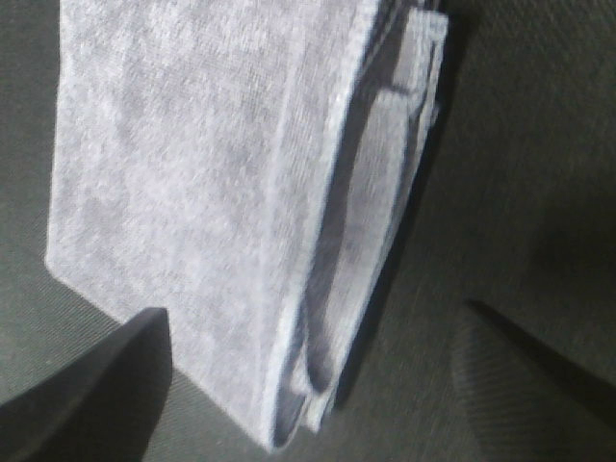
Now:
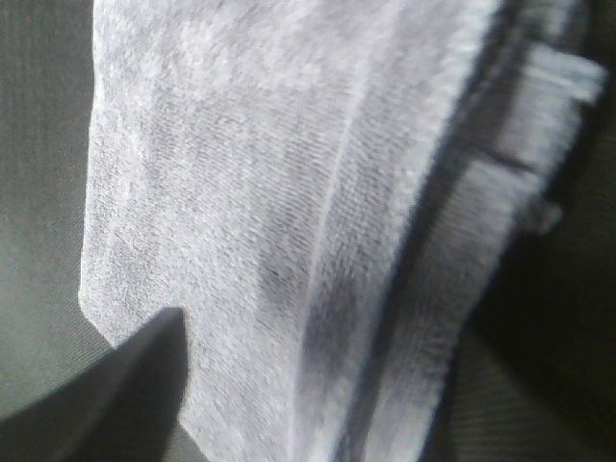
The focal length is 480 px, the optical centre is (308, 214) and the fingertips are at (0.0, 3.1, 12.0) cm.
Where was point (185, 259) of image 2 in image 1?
[155, 202]
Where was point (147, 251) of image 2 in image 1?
[119, 202]
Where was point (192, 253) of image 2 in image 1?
[162, 196]
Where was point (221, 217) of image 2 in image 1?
[188, 160]
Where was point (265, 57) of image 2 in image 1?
[222, 27]
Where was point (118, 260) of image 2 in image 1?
[90, 216]
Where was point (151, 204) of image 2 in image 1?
[123, 160]
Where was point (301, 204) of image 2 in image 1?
[254, 141]
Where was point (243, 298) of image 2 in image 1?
[208, 225]
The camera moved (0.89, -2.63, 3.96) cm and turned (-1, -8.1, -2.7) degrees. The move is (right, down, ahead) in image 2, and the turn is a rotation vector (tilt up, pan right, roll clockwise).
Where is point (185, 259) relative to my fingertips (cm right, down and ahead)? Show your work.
Match in image 1: (155, 202)
Lens distortion: small
Corrected for the turn = (155, 202) rotated by (1, 8.1, 2.7) degrees = (228, 189)
Shift in y = 189 − 259 = -70 px
Pixels from centre = 189 − 214 = -25 px
Depth = (focal length × move down − pixels from centre × move ahead) / shift = (480 × (-2.63) − (-25) × 3.96) / (-70) = (-1262.4 − (-99)) / (-70) = -1163.4 / (-70) = 16.6 cm
Right of the camera = (x − centre x) × depth / focal length = (185 − 308) × 16.6 / 480 = -4.3 cm
Down from the camera = (y − centre y) × depth / focal length = (259 − 214) × 16.6 / 480 = 1.6 cm
From the fingertips = (right, down, depth) − fingertips = (-4.3, 1.6, 16.6) − (0.0, 3.1, 12.0) = (-4.3, -1.5, 4.6) cm
Is that point where the fingertips would close? no
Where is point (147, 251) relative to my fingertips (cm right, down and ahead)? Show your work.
Match in image 1: (119, 202)
Lens distortion: small
Corrected for the turn = (119, 202) rotated by (1, 8.1, 2.7) degrees = (195, 187)
Shift in y = 187 − 251 = -64 px
Pixels from centre = 187 − 214 = -27 px
Depth = (focal length × move down − pixels from centre × move ahead) / shift = (480 × (-2.63) − (-27) × 3.96) / (-64) = (-1262.4 − (-106.92)) / (-64) = -1155.48 / (-64) = 18.1 cm
Right of the camera = (x − centre x) × depth / focal length = (147 − 308) × 18.1 / 480 = -6.1 cm
Down from the camera = (y − centre y) × depth / focal length = (251 − 214) × 18.1 / 480 = 1.4 cm
From the fingertips = (right, down, depth) − fingertips = (-6.1, 1.4, 18.1) − (0.0, 3.1, 12.0) = (-6.1, -1.7, 6.1) cm
Is that point where the fingertips would close? no
